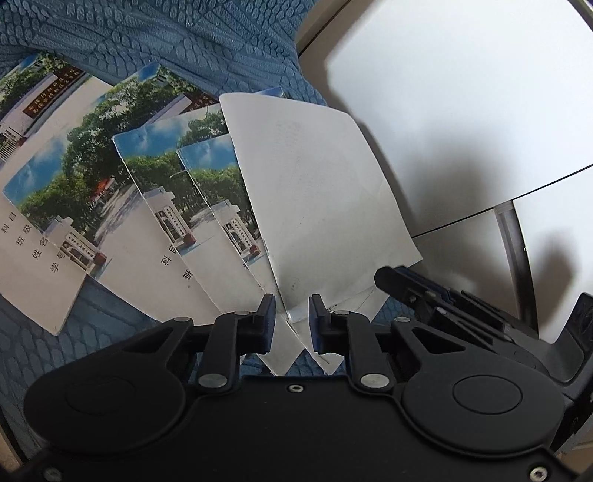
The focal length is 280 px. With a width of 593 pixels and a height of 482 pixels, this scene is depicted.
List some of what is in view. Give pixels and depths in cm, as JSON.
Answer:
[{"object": "blue seat cover", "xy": [193, 45], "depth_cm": 21.6}, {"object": "white booklet", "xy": [315, 193], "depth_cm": 23.7}, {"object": "booklets", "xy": [122, 208], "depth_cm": 15.1}]

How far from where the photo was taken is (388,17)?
277mm

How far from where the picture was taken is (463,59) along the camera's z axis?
230 millimetres

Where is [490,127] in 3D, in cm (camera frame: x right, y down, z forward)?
(22.0, -12.2, 23.6)

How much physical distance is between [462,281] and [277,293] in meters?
0.263

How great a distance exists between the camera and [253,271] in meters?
0.185

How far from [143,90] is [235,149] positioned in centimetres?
9.7

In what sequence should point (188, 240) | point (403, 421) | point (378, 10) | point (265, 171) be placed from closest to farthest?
point (403, 421), point (188, 240), point (265, 171), point (378, 10)

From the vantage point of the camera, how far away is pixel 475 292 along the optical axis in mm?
298

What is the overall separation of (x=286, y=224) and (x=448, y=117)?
24.2cm

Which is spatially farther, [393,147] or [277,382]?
[393,147]

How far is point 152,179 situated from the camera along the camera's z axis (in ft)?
0.540

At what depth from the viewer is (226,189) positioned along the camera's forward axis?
0.628ft

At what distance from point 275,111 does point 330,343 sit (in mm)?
212

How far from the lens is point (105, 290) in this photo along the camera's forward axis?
0.133 metres

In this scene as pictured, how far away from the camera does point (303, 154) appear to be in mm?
243

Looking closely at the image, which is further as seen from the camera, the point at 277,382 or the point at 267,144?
the point at 267,144

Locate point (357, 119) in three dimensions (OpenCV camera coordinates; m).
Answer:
(0.093, -0.174, 0.380)
